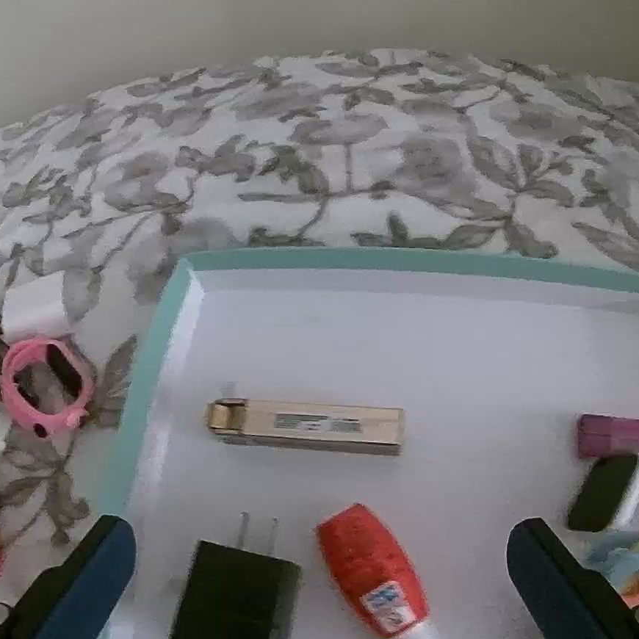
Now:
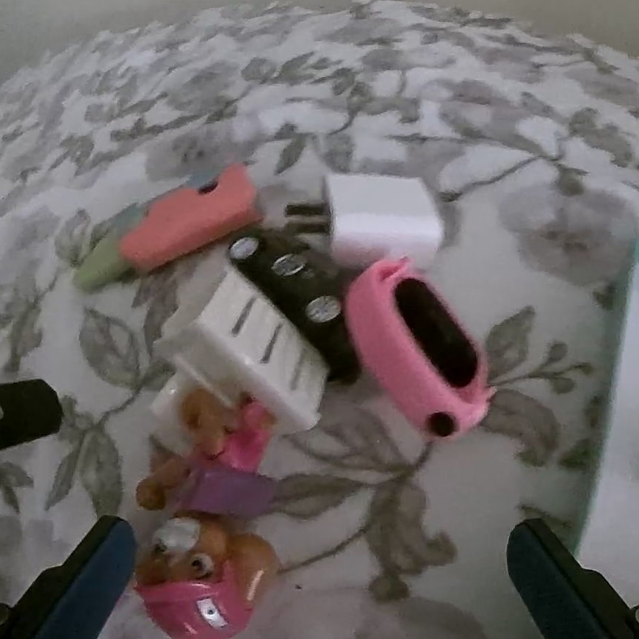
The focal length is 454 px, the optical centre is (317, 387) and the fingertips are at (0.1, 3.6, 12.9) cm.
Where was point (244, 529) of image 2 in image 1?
out of view
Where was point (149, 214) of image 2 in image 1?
out of view
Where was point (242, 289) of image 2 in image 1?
out of view
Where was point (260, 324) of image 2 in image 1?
out of view
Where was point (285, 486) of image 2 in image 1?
[8, 488]
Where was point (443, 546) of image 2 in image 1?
[82, 506]
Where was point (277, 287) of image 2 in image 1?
out of view
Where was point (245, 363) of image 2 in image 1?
out of view
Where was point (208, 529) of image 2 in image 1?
out of view
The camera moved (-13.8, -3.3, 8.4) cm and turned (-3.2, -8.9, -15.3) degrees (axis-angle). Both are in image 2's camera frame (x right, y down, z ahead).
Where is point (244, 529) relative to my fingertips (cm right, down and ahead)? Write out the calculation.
Same point in image 1: out of view, so can't triangulate
Depth ≈ 15.0 cm
Right of the camera ≈ -2.5 cm
Down from the camera ≈ 4.9 cm
Offset = (right, down, depth) - fingertips = (-2.5, 4.9, 15.0) - (0.1, 3.6, 12.9) = (-2.6, 1.3, 2.1) cm
Between the fingers? no
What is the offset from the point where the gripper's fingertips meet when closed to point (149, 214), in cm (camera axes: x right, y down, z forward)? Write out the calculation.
Same point in image 1: out of view, so can't triangulate
Depth ≈ 19.7 cm
Right of the camera ≈ -8.1 cm
Down from the camera ≈ -8.4 cm
Offset = (right, down, depth) - fingertips = (-8.1, -8.4, 19.7) - (0.1, 3.6, 12.9) = (-8.2, -12.0, 6.8) cm
Between the fingers? no
